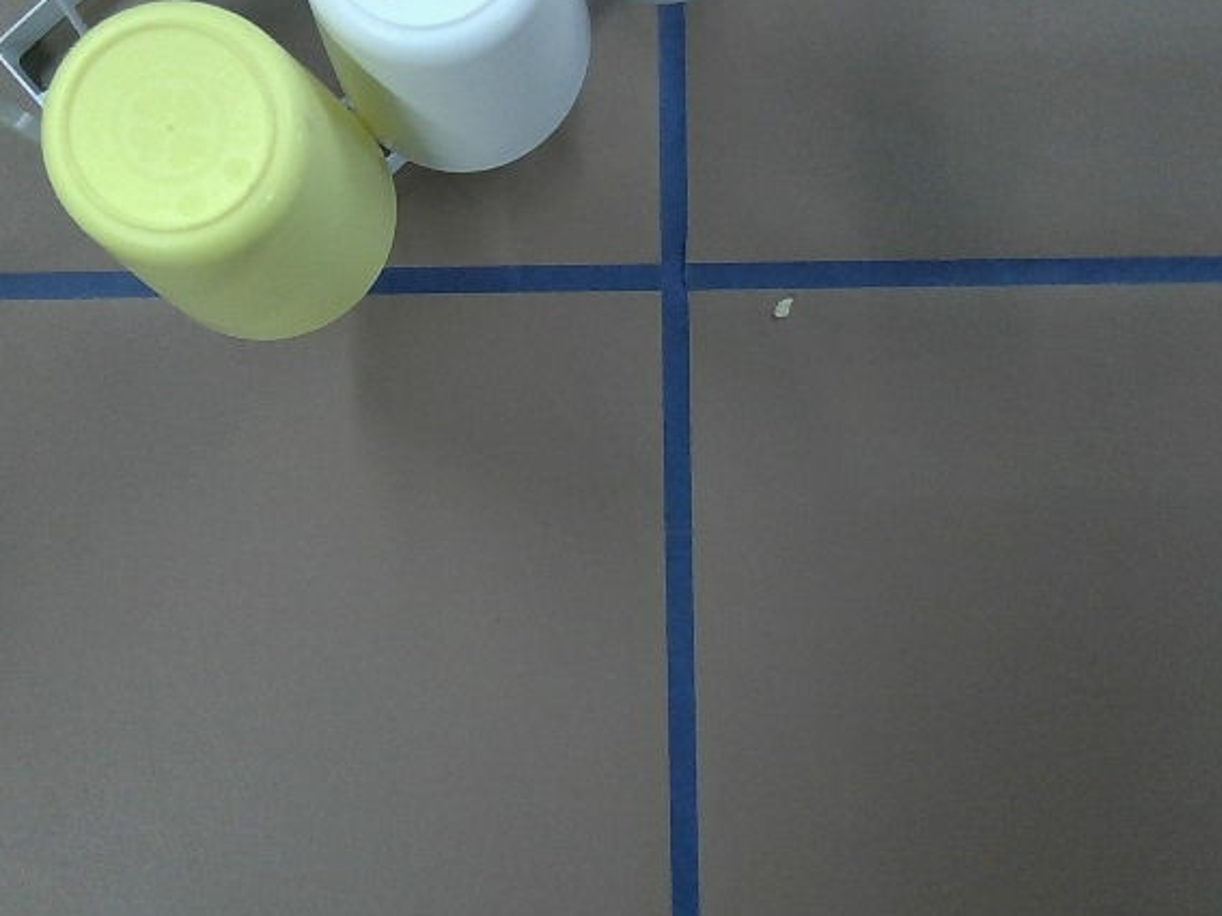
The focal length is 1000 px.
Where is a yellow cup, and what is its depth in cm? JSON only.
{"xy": [201, 156], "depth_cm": 20.8}
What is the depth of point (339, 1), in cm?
21.2
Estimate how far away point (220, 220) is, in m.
0.208
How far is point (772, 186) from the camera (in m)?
0.364
